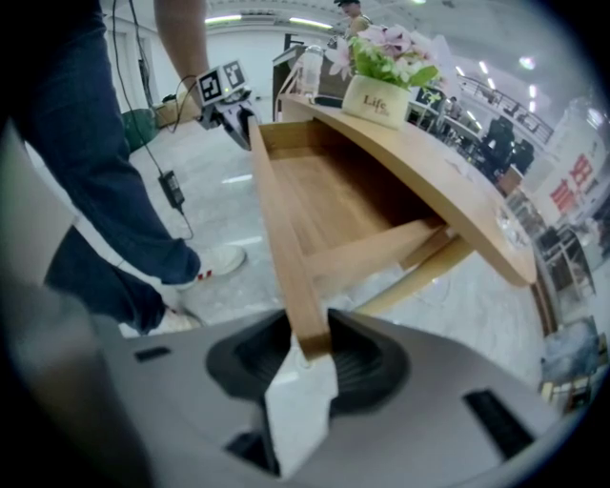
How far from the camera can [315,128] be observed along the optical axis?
30.5cm

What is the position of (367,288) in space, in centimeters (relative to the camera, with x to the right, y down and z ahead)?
(22.6, 19.0, 52.4)

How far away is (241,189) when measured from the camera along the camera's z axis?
76.1 centimetres

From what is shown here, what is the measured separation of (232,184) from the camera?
780 mm

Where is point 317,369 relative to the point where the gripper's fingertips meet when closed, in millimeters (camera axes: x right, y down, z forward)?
(31, 348, 246)

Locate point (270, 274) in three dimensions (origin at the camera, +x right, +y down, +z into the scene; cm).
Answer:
(-14.8, 13.0, 51.4)

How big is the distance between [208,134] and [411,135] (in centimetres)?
214.7

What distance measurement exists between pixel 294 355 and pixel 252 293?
0.826ft

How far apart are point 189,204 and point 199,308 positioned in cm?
59.9

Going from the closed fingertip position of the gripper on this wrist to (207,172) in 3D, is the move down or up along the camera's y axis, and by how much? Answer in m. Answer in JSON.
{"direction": "up", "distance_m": 0.547}

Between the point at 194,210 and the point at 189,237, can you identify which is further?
the point at 194,210

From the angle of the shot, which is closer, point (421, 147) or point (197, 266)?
point (421, 147)

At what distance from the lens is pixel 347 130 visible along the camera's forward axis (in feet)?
0.552

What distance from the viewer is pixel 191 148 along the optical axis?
1.105m

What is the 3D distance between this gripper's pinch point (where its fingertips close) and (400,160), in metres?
0.161

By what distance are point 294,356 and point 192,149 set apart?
6.273 feet

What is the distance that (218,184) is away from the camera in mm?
773

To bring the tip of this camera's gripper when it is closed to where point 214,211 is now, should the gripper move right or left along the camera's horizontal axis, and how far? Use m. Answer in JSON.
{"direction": "left", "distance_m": 0.488}

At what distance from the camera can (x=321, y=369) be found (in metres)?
0.354

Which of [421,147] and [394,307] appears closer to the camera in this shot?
[421,147]

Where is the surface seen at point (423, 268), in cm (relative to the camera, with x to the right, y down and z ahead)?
(18.1, 4.5, 19.0)

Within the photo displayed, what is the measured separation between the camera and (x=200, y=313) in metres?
0.406

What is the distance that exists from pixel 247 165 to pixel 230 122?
79.6 cm

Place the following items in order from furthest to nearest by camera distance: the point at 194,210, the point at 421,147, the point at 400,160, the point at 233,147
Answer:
the point at 233,147 > the point at 194,210 > the point at 421,147 > the point at 400,160

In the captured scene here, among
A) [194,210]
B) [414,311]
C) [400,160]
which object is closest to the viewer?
[400,160]

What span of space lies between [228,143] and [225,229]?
1132 mm

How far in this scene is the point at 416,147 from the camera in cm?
16.6
